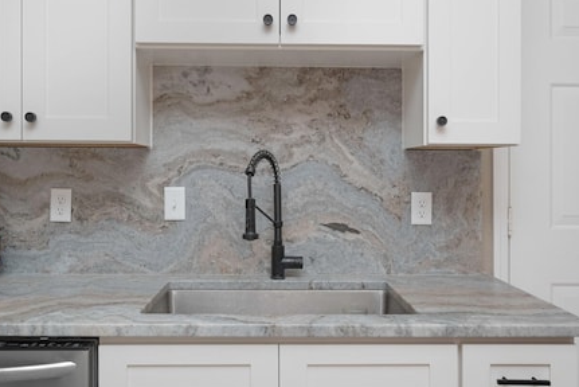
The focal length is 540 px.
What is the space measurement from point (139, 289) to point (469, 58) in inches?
49.0

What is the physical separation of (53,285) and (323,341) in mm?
952

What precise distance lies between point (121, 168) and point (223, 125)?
1.32ft

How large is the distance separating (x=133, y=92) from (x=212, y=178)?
0.45m

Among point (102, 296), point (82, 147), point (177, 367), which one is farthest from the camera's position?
point (82, 147)

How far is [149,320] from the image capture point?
1.32 meters

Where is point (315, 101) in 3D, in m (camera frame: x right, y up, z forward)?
(0.09, 0.33, 1.97)

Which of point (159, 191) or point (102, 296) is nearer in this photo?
point (102, 296)

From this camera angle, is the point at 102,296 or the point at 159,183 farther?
the point at 159,183

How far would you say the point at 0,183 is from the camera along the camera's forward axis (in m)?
1.90

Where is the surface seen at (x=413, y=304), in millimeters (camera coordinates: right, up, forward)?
(344, -310, 1531)

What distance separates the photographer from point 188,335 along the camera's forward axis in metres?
1.30

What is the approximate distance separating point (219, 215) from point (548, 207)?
1.23 metres

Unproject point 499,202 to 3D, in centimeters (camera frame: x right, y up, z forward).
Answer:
(78, -3, 206)

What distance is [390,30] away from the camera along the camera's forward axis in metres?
1.65

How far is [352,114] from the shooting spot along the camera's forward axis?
198 centimetres

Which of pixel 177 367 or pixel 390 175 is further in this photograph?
pixel 390 175

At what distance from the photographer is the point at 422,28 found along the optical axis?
1.66 meters

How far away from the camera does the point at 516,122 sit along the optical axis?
169 centimetres

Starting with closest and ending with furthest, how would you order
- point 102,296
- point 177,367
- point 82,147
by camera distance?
point 177,367 < point 102,296 < point 82,147

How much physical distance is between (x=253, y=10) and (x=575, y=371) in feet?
4.26

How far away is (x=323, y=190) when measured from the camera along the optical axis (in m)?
1.98

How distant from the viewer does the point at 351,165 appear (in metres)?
1.98
